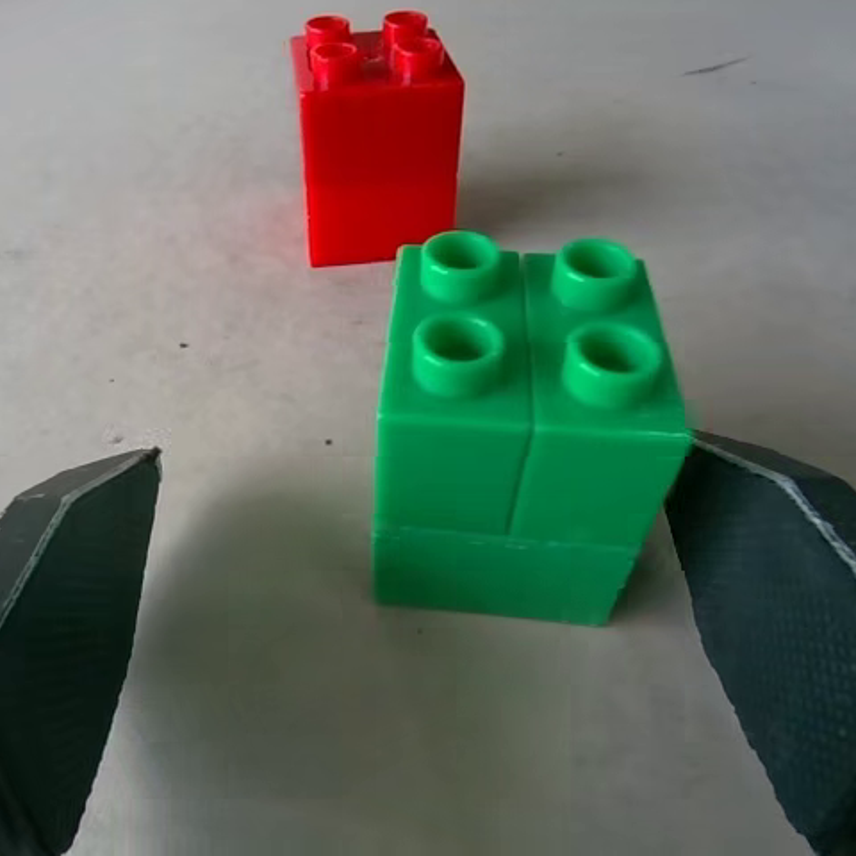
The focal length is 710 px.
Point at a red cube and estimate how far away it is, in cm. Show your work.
Pixel: (380, 93)
Edges: (301, 143), (459, 129)
Size in the image = √((459 − 301)² + (143 − 129)²) = 159 px
Actual size ≈ 3.2 cm
Distance from the camera = focal length × actual size / size in the image = 710 × 3.2 / 159 = 14.3 cm
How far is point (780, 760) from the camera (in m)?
0.070
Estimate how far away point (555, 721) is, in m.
0.088
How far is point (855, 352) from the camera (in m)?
0.129
